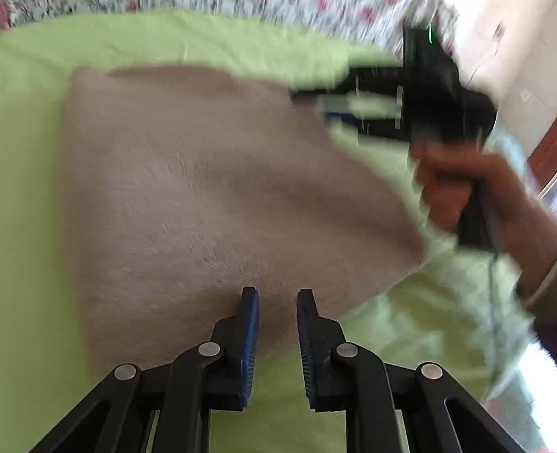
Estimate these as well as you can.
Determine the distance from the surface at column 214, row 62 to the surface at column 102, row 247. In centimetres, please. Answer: Around 35.7 centimetres, point to point.
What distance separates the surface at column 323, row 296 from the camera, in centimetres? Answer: The surface at column 323, row 296 sits about 16.0 centimetres away.
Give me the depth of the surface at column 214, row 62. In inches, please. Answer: It's about 14.4 inches away.
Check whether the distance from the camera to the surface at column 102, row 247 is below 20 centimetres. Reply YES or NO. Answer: YES
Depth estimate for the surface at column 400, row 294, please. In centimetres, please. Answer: It's roughly 21.5 centimetres from the lens.
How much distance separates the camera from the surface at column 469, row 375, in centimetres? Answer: The camera is 15.8 centimetres from the surface at column 469, row 375.
